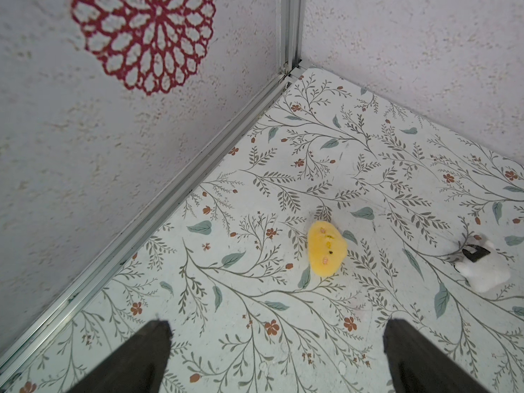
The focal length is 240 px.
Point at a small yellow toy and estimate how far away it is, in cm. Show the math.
Location: (326, 243)
Opposite edges: (307, 249), (346, 248)
Span in pixels = sqrt((346 - 307)**2 + (249 - 248)**2) = 39 px
Physical span ~ 4.7 cm
Distance = focal length * physical span / span in pixels = 240 * 4.7 / 39 = 28.9 cm
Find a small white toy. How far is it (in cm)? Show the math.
Location: (482, 266)
Opposite edges: (466, 278), (498, 254)
Span in pixels = sqrt((498 - 466)**2 + (278 - 254)**2) = 40 px
Physical span ~ 4.6 cm
Distance = focal length * physical span / span in pixels = 240 * 4.6 / 40 = 27.6 cm
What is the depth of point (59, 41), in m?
0.209
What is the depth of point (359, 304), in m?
0.280
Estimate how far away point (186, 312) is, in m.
0.278
